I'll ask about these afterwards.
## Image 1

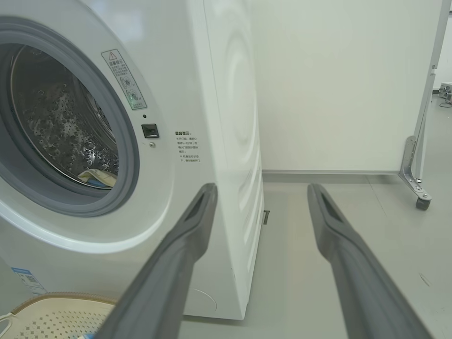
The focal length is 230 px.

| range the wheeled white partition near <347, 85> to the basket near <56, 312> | 1053 mm |
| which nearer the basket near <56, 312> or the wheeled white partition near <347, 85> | The basket |
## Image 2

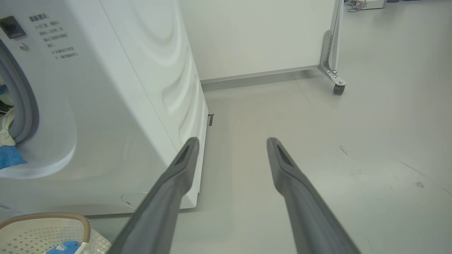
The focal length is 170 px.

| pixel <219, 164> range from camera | 579 mm |
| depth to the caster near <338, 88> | 731 mm |
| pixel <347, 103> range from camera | 698 mm |
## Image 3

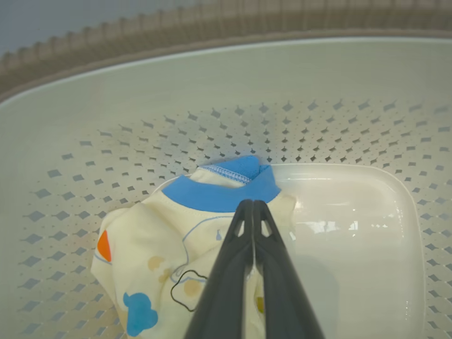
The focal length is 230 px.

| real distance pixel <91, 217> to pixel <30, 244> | 39 mm |
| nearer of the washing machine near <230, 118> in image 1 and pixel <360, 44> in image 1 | The washing machine near <230, 118> in image 1 |
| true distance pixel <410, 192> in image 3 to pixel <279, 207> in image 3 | 112 mm |
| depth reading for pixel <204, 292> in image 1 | 461 mm |
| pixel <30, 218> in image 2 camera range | 367 mm |
